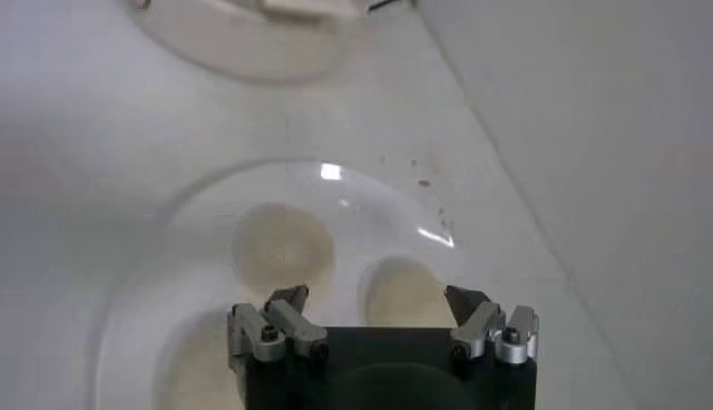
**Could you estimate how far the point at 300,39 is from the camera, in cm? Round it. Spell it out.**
forty-one centimetres

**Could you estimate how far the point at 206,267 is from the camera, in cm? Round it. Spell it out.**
twenty-eight centimetres

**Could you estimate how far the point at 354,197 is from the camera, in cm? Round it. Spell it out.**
thirty-five centimetres

